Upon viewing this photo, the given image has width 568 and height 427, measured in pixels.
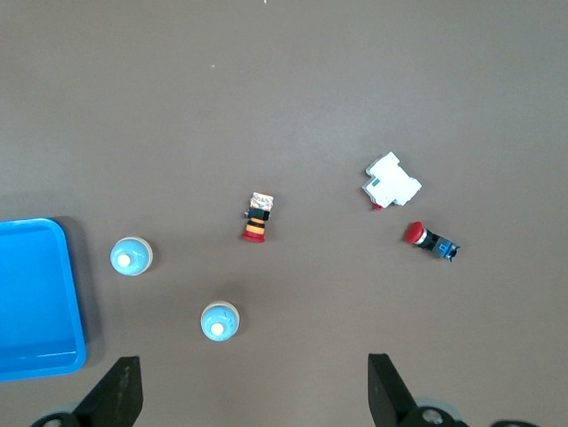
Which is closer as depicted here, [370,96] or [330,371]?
[370,96]

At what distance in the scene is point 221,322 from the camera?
23.88 inches

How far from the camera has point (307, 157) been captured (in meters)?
0.625

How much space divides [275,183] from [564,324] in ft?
1.817

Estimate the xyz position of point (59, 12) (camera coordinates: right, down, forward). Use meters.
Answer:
(-0.351, -0.314, 0.598)

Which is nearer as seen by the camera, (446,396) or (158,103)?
(158,103)

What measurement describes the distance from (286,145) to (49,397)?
605mm

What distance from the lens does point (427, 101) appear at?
24.34 inches

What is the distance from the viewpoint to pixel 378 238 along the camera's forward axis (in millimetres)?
640

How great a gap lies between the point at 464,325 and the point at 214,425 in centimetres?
47.1

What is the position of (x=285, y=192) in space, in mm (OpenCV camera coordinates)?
(3, -34, 631)

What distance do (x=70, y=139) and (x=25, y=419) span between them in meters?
0.501

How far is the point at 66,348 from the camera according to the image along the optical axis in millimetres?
648

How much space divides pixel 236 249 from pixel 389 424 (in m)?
0.532

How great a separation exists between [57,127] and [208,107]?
0.247m

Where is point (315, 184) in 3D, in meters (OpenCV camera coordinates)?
(0.052, -0.047, 0.630)

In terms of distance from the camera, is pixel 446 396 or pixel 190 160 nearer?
pixel 190 160

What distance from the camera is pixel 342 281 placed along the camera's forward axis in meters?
0.647

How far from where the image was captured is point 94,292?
643 millimetres

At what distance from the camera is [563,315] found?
656 millimetres

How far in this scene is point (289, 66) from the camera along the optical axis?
24.03 inches
